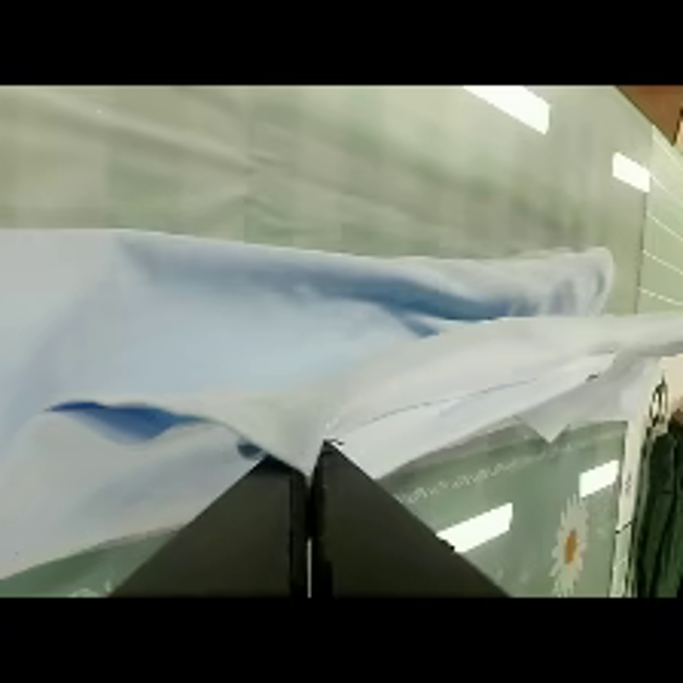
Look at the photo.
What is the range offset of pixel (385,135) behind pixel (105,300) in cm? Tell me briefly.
By about 15 cm.

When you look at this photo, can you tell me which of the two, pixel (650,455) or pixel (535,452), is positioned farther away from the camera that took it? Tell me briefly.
Pixel (650,455) is the more distant one.

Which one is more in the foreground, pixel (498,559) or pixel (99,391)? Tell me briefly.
That's pixel (99,391).

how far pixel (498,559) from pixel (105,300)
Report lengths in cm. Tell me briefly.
My estimate is 46 cm.

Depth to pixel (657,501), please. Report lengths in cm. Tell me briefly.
Its depth is about 108 cm.

